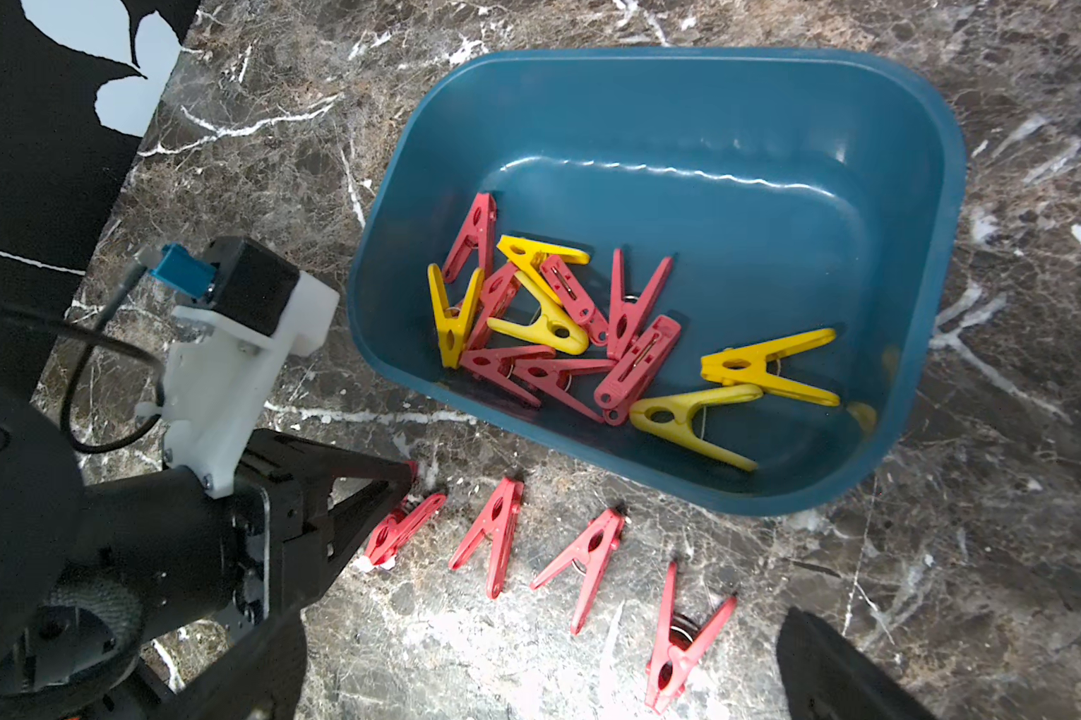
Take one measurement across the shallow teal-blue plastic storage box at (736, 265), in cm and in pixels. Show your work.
Real size ~ 24.6 cm
Edges: (393, 158), (931, 326)
Size in the image = sqrt((931 - 393)**2 + (326 - 158)**2) = 564 px
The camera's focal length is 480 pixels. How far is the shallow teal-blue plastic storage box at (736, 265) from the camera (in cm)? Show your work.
Distance from the camera = focal length * real size / size in the image = 480 * 24.6 / 564 = 20.9 cm
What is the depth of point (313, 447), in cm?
22.3
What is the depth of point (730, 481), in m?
0.201
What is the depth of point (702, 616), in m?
0.212
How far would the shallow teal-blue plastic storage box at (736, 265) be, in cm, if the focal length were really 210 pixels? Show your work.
Distance from the camera = focal length * real size / size in the image = 210 * 24.6 / 564 = 9.2 cm
